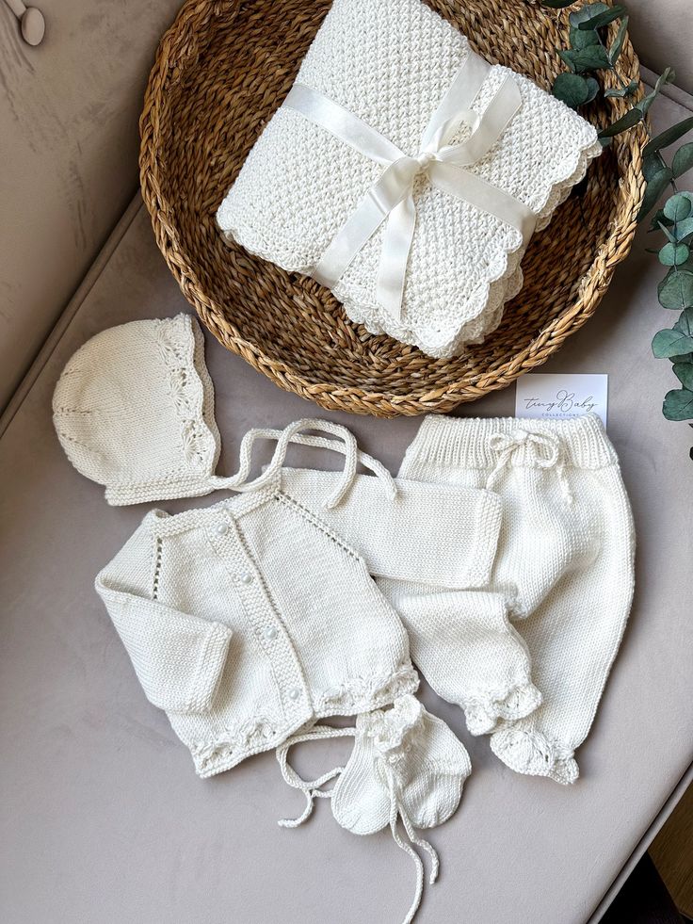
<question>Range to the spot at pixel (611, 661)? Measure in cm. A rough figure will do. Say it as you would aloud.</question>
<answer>one hundred thirteen centimetres</answer>
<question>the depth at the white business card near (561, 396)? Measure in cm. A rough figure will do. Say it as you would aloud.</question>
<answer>one hundred sixteen centimetres</answer>
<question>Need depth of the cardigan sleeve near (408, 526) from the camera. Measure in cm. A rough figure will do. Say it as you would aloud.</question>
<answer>one hundred fourteen centimetres</answer>
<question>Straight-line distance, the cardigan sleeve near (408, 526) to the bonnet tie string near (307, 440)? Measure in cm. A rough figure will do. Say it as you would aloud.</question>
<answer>twelve centimetres</answer>
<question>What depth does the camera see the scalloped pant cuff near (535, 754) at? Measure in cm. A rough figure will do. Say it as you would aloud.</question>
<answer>one hundred eleven centimetres</answer>
